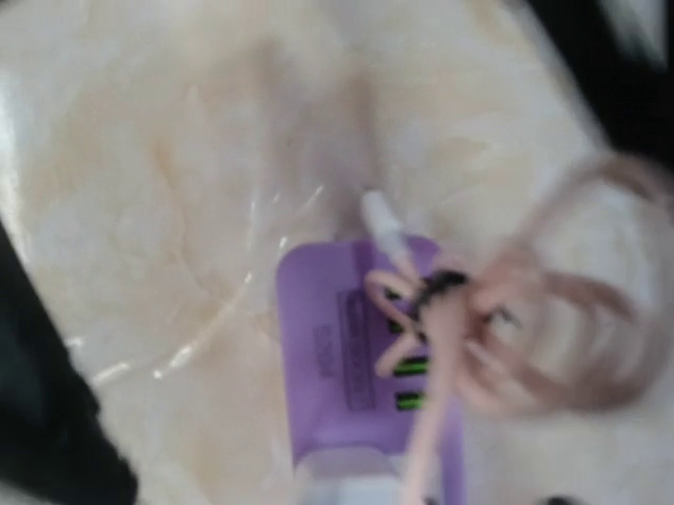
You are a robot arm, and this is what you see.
i need the depth for the spot at pixel (388,243)
Use meters. Number only.
0.147
What's the distance to the spot at pixel (295,204) from the camera position? Use meters. Number only.
0.177
the spot at pixel (97,304) further than 0.24 m from cam
no
what is distance of the spot at pixel (255,275) to the camera
Use meters. Number only.
0.174
